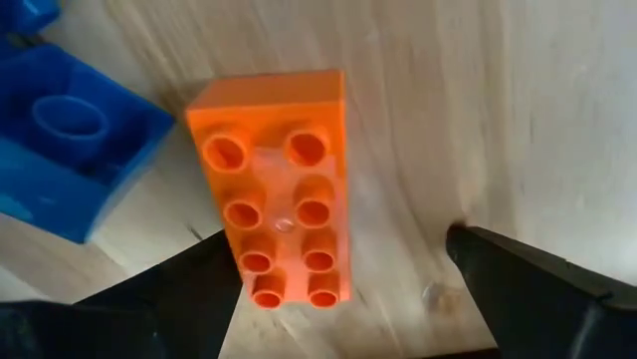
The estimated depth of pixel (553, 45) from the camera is 7.6cm.
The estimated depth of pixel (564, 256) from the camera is 11.4cm.
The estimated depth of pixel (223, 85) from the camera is 7.7cm.
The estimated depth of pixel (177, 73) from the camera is 8.2cm.
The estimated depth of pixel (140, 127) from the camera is 7.7cm.
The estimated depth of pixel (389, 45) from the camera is 7.7cm.
